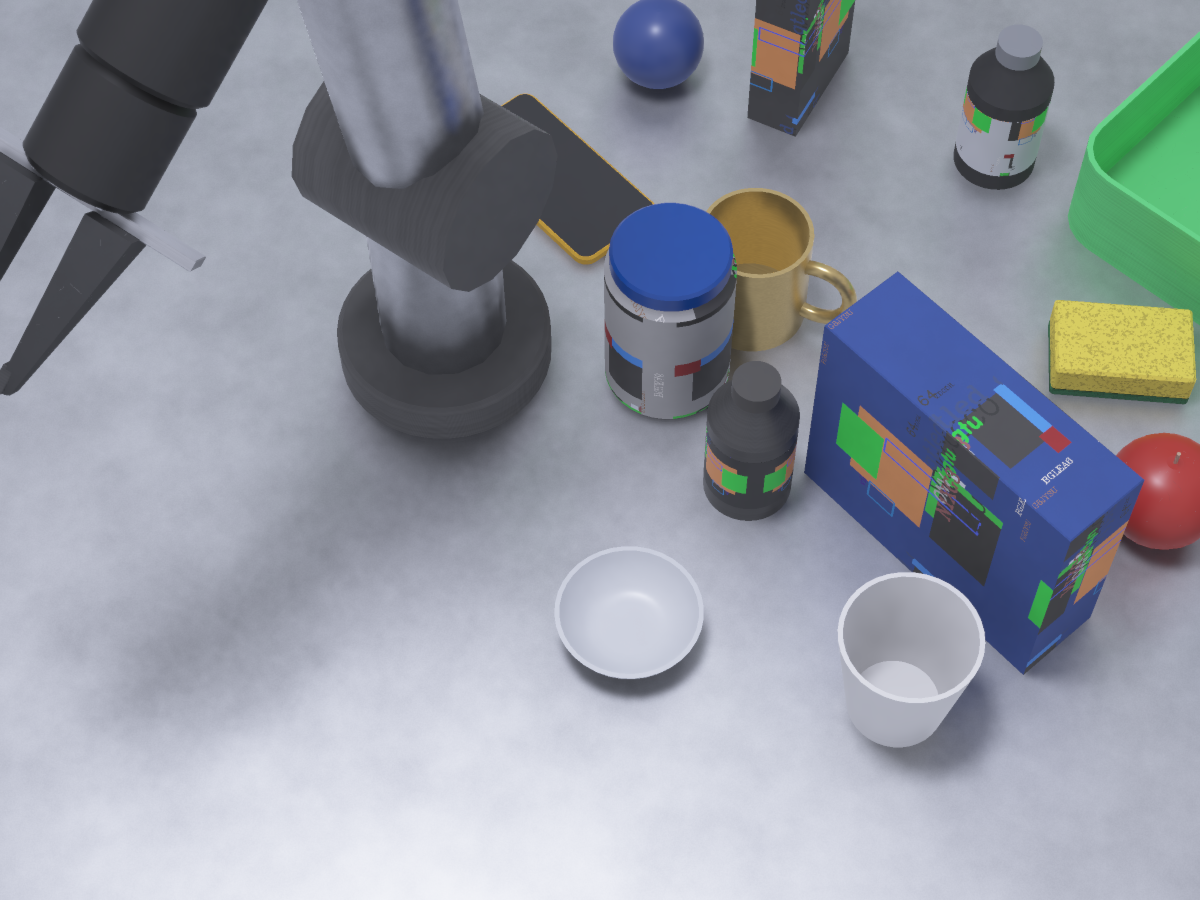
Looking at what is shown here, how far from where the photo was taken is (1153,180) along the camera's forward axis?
60.54 inches

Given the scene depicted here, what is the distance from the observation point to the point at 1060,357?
1425 mm

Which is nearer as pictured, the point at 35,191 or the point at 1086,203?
the point at 35,191

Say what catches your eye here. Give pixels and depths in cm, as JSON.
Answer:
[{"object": "bottle", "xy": [1004, 111], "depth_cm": 146.9}, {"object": "mug", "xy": [767, 248], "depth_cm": 148.2}]

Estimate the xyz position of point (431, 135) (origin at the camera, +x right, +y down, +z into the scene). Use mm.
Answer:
(-94, -176, 1206)

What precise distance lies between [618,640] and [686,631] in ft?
0.142

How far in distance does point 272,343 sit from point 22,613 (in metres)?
0.251

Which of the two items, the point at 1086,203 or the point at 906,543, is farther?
the point at 1086,203

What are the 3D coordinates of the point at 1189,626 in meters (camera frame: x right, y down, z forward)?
(0.369, 0.111, 1.349)

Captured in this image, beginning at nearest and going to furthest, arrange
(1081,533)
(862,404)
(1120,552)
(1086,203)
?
1. (1081,533)
2. (862,404)
3. (1120,552)
4. (1086,203)

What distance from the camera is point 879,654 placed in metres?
1.326

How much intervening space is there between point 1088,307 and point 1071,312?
0.041ft

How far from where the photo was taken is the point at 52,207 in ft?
5.038

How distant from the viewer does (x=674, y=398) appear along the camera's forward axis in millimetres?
1408

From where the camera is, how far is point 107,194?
3.220 feet

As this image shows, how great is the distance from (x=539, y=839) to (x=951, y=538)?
30.6 cm

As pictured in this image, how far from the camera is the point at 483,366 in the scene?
1417mm

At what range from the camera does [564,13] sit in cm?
163.3
